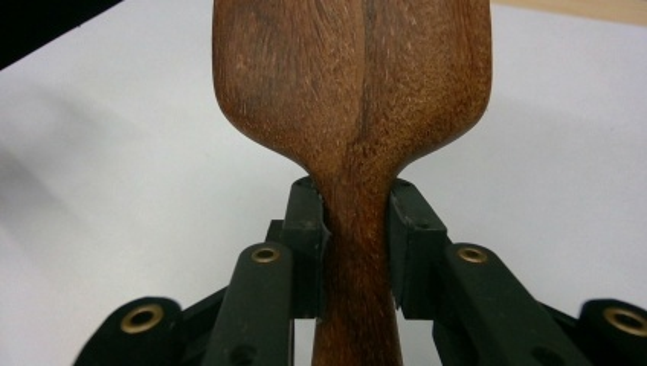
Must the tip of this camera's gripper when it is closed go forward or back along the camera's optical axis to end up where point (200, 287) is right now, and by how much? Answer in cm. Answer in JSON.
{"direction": "forward", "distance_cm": 9.6}

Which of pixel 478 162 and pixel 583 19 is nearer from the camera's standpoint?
pixel 478 162

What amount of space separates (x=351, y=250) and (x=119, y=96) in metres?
0.353

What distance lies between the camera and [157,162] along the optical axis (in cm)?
27.7

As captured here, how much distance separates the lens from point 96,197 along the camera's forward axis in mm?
264

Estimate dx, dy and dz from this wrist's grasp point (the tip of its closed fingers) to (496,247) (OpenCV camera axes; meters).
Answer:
(0.094, 0.032, 0.083)

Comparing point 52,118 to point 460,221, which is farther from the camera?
point 52,118

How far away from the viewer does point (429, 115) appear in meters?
0.076

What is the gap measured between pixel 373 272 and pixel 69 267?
246 mm

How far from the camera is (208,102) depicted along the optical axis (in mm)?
312

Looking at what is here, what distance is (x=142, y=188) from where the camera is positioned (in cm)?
26.3

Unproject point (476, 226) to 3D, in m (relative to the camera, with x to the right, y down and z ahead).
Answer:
(0.095, 0.027, 0.205)

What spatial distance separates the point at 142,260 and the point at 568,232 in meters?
0.271

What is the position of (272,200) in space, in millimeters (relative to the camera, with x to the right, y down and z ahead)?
(-36, 13, 238)

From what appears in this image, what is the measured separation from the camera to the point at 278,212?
23.1 centimetres

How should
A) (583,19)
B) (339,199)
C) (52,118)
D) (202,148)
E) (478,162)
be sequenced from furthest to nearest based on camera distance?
1. (52,118)
2. (583,19)
3. (202,148)
4. (478,162)
5. (339,199)

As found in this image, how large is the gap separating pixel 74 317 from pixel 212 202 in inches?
4.38

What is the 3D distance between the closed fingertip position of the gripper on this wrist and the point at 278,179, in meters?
0.143

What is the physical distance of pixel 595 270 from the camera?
18.1 centimetres

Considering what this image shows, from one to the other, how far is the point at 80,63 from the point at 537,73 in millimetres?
478

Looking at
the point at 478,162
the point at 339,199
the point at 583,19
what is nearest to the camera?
the point at 339,199

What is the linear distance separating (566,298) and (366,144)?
17.1 cm

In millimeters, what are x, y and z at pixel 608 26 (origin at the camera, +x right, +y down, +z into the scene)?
(252, -138, 292)

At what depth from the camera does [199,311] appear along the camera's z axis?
0.065 meters

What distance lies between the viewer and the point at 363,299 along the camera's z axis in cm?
7.5

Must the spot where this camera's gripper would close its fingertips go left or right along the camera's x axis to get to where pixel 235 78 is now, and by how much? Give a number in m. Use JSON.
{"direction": "left", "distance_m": 0.030}
